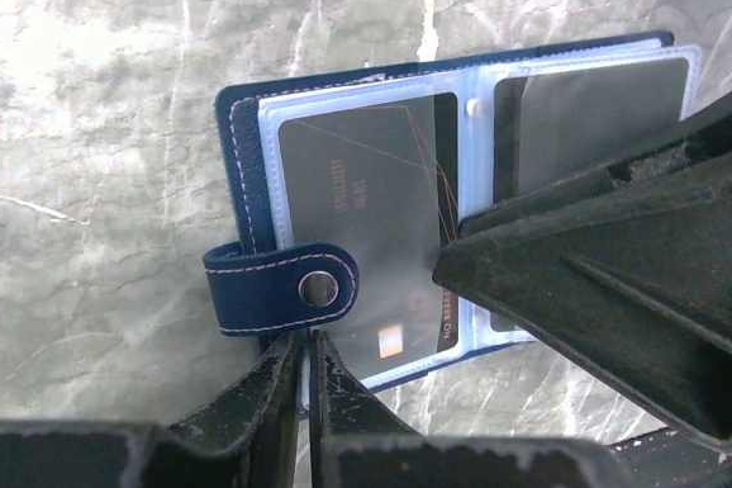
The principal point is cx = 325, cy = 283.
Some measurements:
Give me the signed offset of the black credit card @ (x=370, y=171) from the camera along each of the axes x right, y up, z forward, in inches. -> (0.5, 1.2, 5.5)
